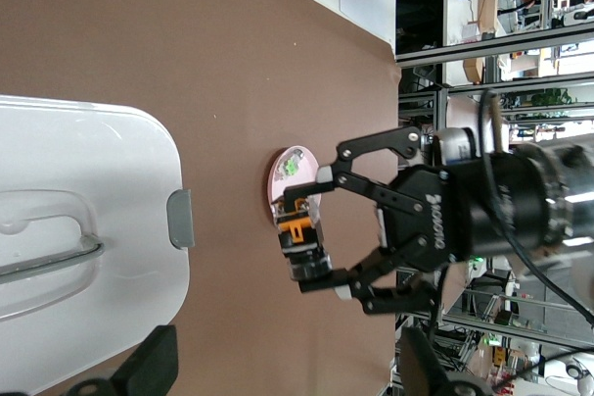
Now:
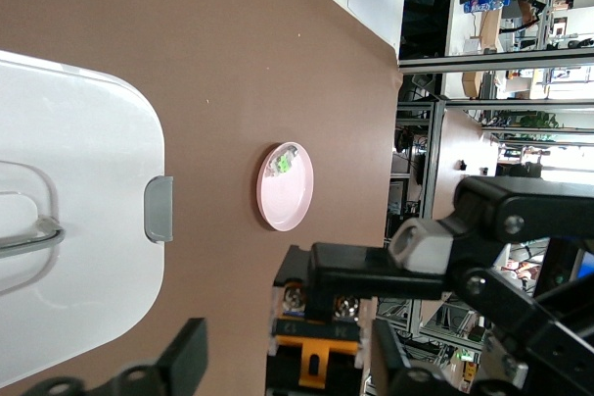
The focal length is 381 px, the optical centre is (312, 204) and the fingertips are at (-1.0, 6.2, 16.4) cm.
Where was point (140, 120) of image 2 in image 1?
[157, 142]
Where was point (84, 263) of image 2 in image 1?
[122, 270]
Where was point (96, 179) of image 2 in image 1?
[125, 198]
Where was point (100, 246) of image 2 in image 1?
[134, 255]
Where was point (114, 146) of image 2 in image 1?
[137, 168]
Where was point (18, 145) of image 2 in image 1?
[60, 175]
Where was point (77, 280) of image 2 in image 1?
[118, 286]
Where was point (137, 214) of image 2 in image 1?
[162, 225]
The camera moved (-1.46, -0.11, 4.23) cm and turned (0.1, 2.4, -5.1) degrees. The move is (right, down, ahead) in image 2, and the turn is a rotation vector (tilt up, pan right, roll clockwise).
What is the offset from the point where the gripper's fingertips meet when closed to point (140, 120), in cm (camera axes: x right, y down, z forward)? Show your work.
In image 1: (157, 142)
Lens distortion: small
Corrected for the turn = (157, 142) rotated by (-0.1, -2.4, 5.1) degrees = (144, 127)
Parallax in y = 127 − 120 = 7 px, too small to triangulate
Depth ≈ 33.7 cm
Right of the camera ≈ -15.4 cm
Down from the camera ≈ -7.5 cm
From the fingertips = (right, down, depth) − fingertips = (-15.4, -7.5, 33.7) − (-1.0, 6.2, 16.4) = (-14.4, -13.7, 17.3) cm
Between the fingers? no
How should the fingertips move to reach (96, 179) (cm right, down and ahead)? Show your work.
In image 1: (125, 198)
Lens distortion: small
Corrected for the turn = (125, 198) rotated by (-0.1, -2.4, 5.1) degrees = (106, 181)
Parallax in x = 106 − 96 = 10 px
Pixels from centre = 106 − 312 = -206 px
Depth = (focal length × move right − pixels from centre × move ahead) / parallax = (381 × (-1.46) − (-206) × 4.23) / 10 = (-556.26 − (-871.38)) / 10 = 315.12 / 10 = 31.5 cm
Right of the camera ≈ -18.1 cm
Down from the camera ≈ -2.0 cm
From the fingertips = (right, down, depth) − fingertips = (-18.1, -2.0, 31.5) − (-1.0, 6.2, 16.4) = (-17.1, -8.2, 15.1) cm
Between the fingers? no
